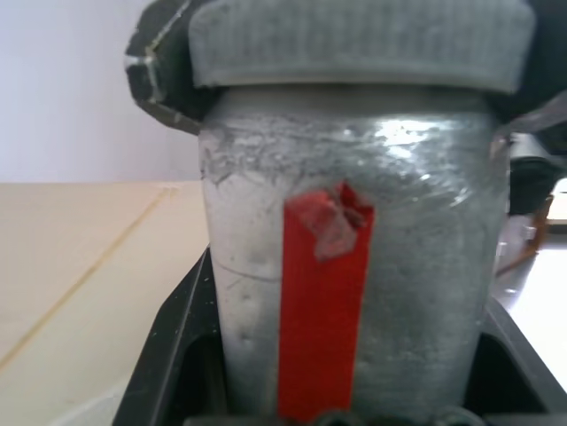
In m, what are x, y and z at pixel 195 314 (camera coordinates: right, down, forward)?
(-0.016, 0.018, 0.063)

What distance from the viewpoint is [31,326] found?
31.7 centimetres

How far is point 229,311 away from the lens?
0.193ft

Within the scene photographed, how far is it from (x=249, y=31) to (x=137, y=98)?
0.02 meters

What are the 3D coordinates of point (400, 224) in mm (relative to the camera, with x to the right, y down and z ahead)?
(18, 1, 55)

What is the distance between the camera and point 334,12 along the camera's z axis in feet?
0.15

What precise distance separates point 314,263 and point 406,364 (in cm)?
2.2

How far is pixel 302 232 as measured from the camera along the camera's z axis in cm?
5.7

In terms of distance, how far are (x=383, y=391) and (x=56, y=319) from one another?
1.191 ft

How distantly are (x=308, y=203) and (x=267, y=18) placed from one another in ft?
0.09

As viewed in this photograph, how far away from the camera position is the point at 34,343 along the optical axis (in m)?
0.30

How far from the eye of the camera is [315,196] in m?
0.06

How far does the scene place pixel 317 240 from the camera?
0.06 m

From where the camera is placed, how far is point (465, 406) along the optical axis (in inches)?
2.49

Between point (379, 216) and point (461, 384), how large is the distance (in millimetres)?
34

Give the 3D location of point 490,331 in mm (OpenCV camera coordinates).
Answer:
(36, 20, 61)

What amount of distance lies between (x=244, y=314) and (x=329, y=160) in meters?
0.03

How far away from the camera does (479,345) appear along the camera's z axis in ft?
0.20
